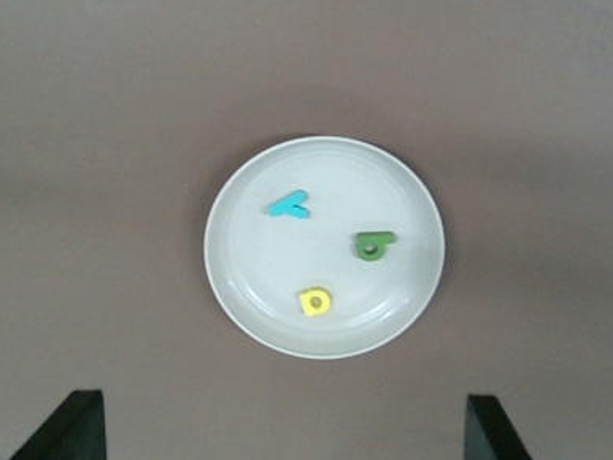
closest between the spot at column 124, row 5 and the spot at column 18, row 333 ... The spot at column 124, row 5
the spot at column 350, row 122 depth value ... 49.9 cm
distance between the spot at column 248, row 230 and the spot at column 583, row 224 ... 28.8 cm
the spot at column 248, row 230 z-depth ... 52.7 cm
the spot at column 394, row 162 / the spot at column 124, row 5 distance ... 24.5 cm
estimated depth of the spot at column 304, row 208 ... 51.9 cm
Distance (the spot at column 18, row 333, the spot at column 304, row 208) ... 29.1 cm
